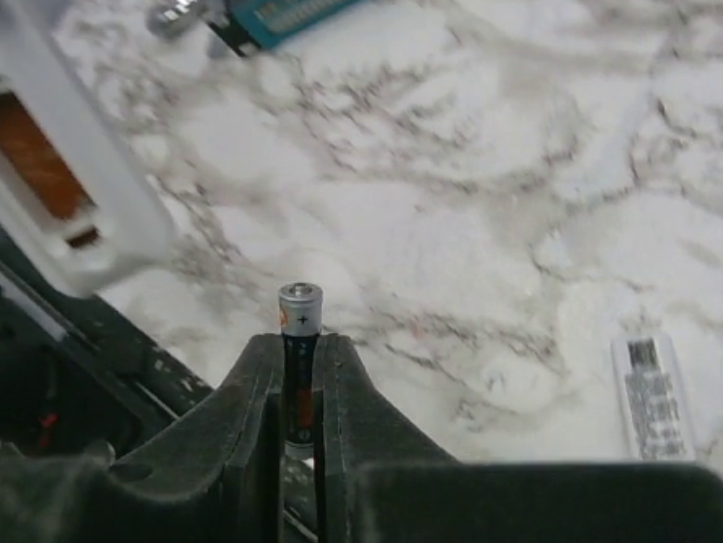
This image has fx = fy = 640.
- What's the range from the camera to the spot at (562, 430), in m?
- Maybe 0.289 m.
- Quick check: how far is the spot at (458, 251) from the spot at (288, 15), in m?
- I'd say 0.203 m.
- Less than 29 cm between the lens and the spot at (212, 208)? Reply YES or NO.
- NO.
